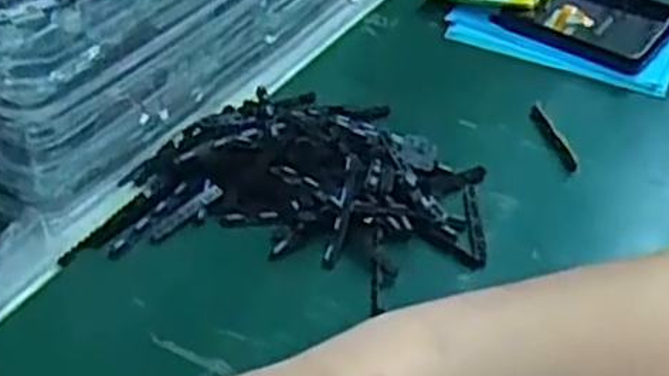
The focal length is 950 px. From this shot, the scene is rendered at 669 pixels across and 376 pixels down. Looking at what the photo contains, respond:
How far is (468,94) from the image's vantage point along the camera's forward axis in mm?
600

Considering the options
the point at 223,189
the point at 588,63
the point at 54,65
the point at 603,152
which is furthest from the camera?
the point at 588,63

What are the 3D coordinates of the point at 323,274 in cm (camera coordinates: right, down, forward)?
(-0.5, 4.1, 45.2)

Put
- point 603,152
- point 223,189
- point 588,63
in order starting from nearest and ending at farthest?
1. point 223,189
2. point 603,152
3. point 588,63

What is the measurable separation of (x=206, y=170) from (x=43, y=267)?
0.094m

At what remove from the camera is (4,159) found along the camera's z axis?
452 mm

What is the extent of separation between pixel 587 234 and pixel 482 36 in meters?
0.212

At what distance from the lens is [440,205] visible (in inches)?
19.62

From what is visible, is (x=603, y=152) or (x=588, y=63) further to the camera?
(x=588, y=63)

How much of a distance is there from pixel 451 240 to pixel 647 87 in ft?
0.726

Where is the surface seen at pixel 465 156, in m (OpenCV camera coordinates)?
(0.076, -0.018, 0.547)

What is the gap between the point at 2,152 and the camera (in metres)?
0.451

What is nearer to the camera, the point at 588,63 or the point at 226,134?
the point at 226,134

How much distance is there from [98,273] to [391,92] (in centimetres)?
24.6

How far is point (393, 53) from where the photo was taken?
0.647 metres

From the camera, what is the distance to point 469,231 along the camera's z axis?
0.479 metres

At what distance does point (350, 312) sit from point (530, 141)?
0.593 ft

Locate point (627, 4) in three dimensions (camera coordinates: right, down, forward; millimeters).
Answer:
(210, -132, 677)

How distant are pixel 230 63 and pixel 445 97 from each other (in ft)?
0.451

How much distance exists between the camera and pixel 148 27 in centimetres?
49.2

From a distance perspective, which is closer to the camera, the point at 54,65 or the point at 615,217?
the point at 54,65

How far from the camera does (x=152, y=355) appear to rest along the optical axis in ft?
1.331

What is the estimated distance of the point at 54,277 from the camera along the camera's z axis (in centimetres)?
44.5
